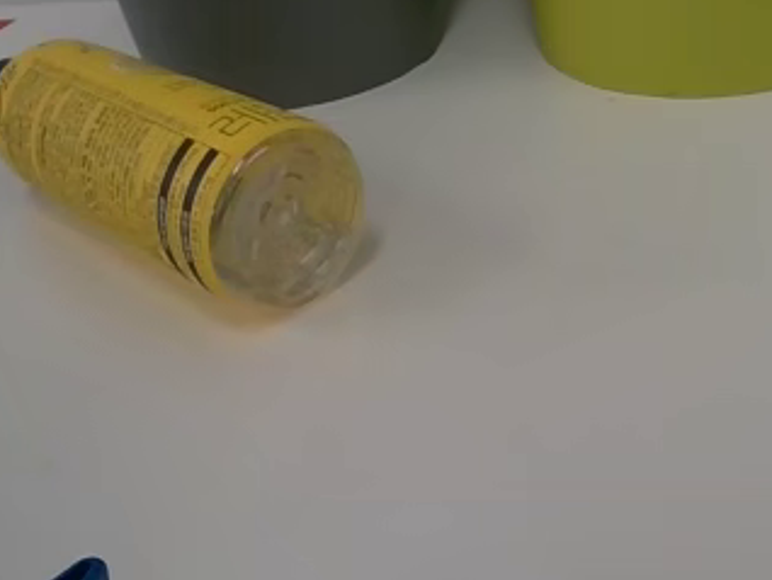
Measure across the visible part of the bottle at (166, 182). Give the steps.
True size ~ 6.0 cm
Endpoints: (140, 254), (203, 83)
Apparent size = sqrt((203 - 140)**2 + (254 - 83)**2) = 182 px
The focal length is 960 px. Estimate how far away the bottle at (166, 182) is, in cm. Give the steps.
Depth = focal length * true size / apparent size = 960 * 6.0 / 182 = 31.6 cm
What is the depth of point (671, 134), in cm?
39.3
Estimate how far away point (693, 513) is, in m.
0.232
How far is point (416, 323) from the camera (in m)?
0.305
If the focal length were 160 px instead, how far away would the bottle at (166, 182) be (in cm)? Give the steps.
Depth = focal length * true size / apparent size = 160 * 6.0 / 182 = 5.3 cm
